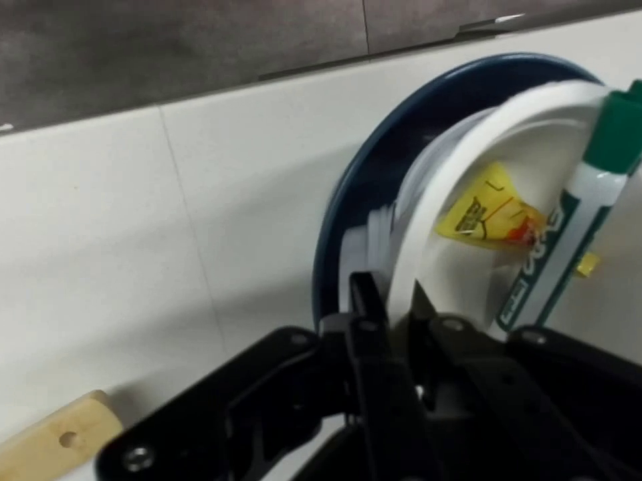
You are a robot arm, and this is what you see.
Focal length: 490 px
- the yellow packet at pixel x=487, y=214 → the white plate at pixel x=634, y=294 length: 2.9in
- more remote of the green marker at pixel x=568, y=227 and point x=160, y=390: point x=160, y=390
- the white plate at pixel x=634, y=294 z distance from camera: 8.4in
- farther from camera (the blue bowl at pixel x=374, y=177 vs point x=417, y=64): point x=417, y=64
